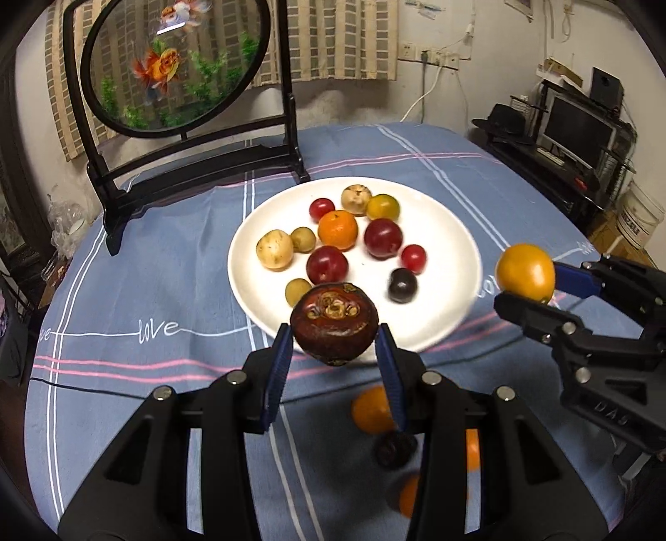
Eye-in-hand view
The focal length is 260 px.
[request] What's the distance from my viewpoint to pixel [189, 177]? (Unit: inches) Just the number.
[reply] 13.9
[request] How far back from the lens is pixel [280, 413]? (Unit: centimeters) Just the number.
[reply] 16.8
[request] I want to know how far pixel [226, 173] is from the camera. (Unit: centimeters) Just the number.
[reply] 37.4
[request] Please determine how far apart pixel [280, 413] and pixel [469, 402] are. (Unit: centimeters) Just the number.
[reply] 14.9
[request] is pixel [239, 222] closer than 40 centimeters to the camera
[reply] yes
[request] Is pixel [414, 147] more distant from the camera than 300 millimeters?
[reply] yes
